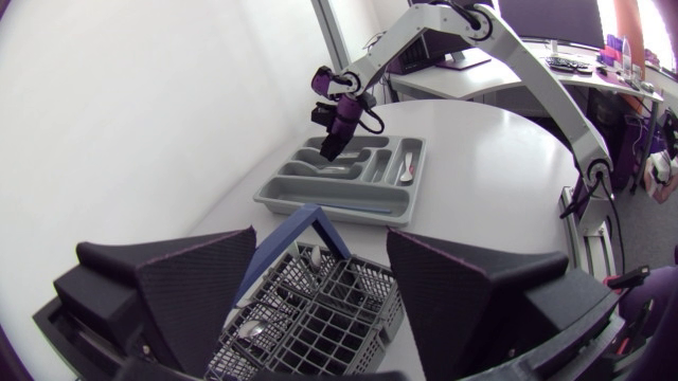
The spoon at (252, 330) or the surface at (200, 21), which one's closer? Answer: The spoon at (252, 330).
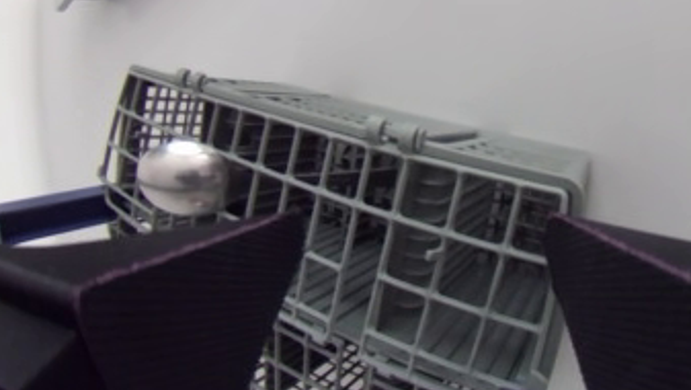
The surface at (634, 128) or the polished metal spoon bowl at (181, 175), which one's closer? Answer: The polished metal spoon bowl at (181, 175).
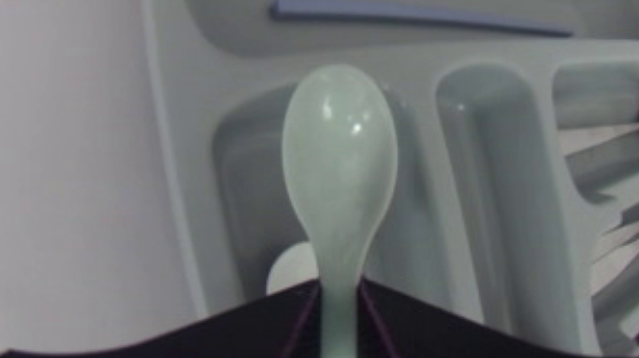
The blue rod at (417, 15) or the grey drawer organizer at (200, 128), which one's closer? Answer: The grey drawer organizer.
